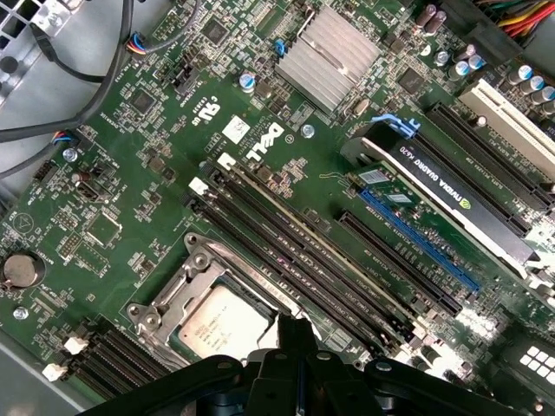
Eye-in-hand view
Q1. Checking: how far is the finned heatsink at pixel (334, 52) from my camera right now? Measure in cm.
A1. 19.5 cm

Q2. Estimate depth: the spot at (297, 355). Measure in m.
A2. 0.111 m

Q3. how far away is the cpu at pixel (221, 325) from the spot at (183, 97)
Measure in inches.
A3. 5.4 in

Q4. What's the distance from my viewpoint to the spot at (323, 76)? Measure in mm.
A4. 195 mm

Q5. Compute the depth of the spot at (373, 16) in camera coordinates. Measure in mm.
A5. 203 mm

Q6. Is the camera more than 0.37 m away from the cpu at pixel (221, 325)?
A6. no

